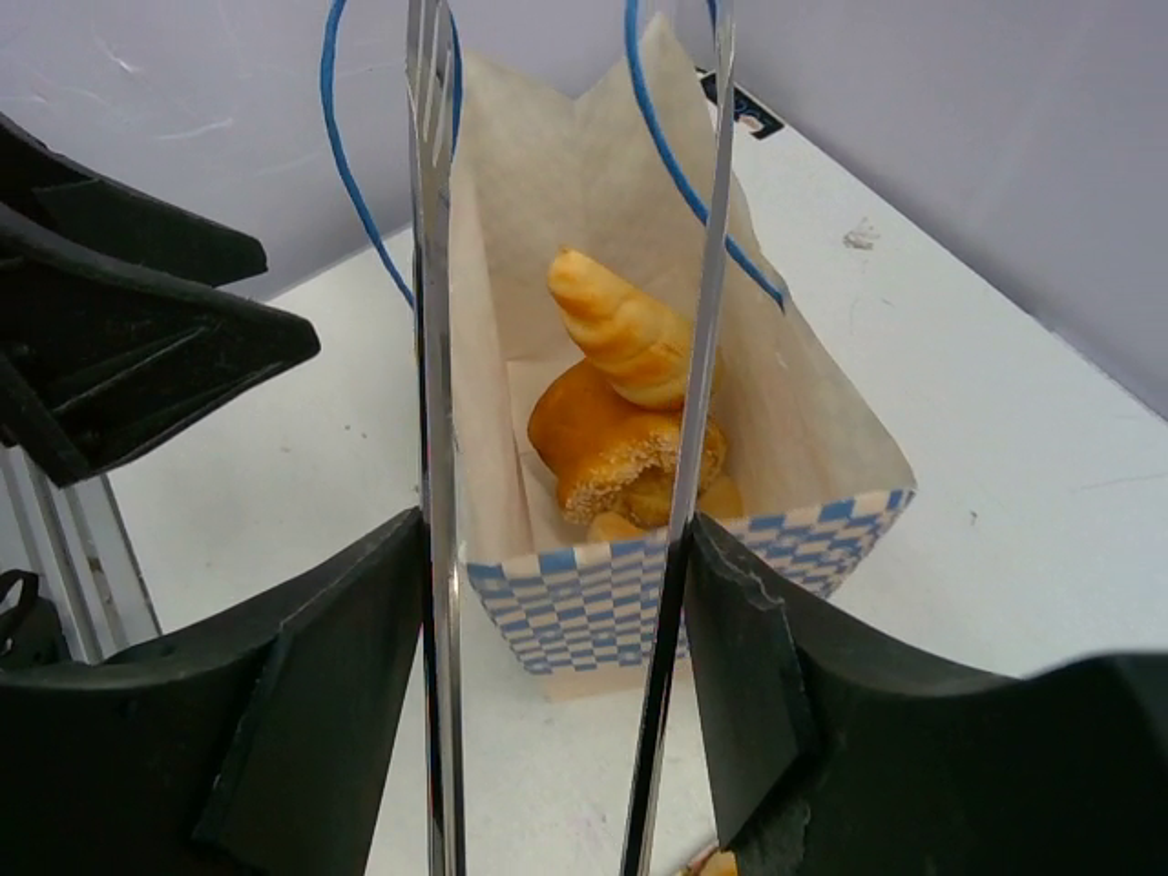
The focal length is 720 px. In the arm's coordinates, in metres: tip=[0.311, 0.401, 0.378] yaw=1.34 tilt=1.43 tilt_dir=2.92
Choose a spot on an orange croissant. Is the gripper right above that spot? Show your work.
Orange croissant: at (630, 336)
Where the gripper would land: (617, 760)
Gap right in the image: about 0.018 m
Gap up in the image: about 0.174 m
Image right, in the arm's axes = (cos(yaw), sin(yaw)) = (cos(1.34), sin(1.34)) = (0.229, 0.973)
Image up, in the arm's axes = (-sin(yaw), cos(yaw)) = (-0.973, 0.229)
Move = gap right * image right + gap up * image up = 0.018 * (0.229, 0.973) + 0.174 * (-0.973, 0.229) = (-0.165, 0.057) m
Target = tip + move = (0.311, 0.401) + (-0.165, 0.057) = (0.146, 0.458) m
Length of the move = sqrt((-0.165)^2 + 0.057^2) = 0.175 m
Lined up (within 0.02 m)? 0.175 >= 0.02, so no
